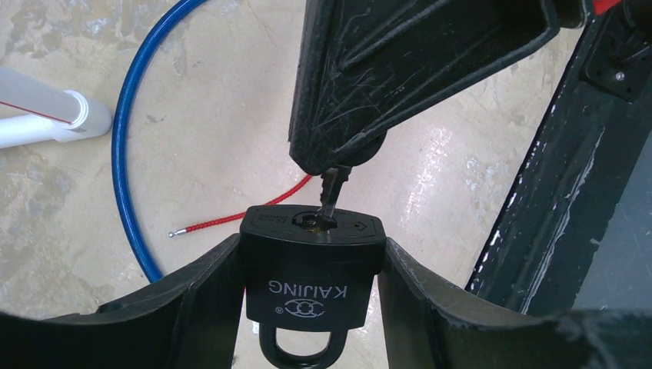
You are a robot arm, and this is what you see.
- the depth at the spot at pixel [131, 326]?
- Depth: 5.5 cm.
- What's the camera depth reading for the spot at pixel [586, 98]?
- It's roughly 36.7 cm from the lens.
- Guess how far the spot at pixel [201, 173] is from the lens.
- I'd say 33.1 cm.
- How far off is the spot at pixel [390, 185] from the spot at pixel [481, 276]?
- It comes to 13.8 cm.
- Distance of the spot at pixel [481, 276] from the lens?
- About 35.1 cm.
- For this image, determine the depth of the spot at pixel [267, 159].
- Maybe 33.7 cm.
